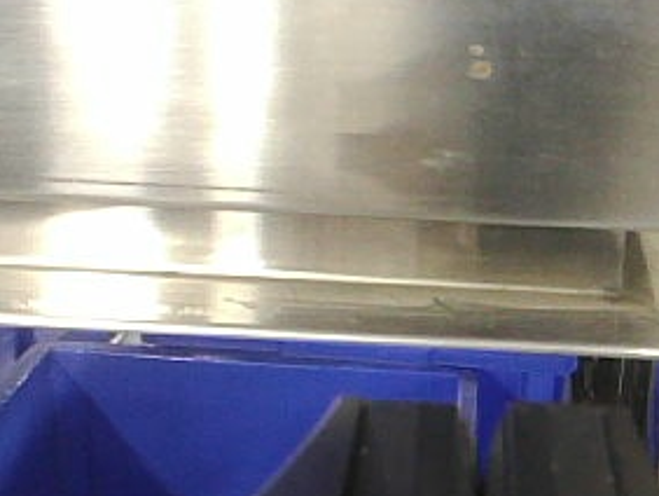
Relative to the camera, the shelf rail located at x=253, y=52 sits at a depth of 25.1 cm.
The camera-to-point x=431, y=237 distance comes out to 27.8 cm.
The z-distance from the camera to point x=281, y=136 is 25.9 cm.
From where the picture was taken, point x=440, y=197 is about 26.0 cm away.
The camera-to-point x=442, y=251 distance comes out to 27.9 cm.
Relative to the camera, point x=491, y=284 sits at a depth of 27.8 cm.
